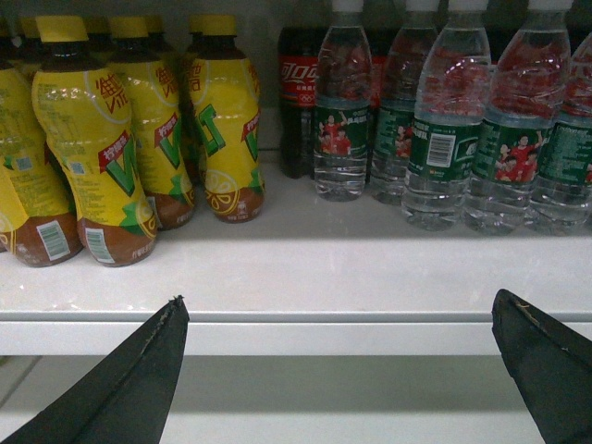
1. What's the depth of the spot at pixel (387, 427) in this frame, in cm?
Its depth is about 46.6 centimeters.
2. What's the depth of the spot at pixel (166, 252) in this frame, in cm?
Its depth is about 36.4 centimeters.
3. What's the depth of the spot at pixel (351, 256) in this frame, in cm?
Its depth is about 36.4 centimeters.
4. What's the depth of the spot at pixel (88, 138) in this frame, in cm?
Its depth is about 27.6 centimeters.
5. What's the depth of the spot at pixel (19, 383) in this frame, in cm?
Its depth is about 47.3 centimeters.
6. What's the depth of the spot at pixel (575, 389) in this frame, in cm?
Its depth is about 7.5 centimeters.
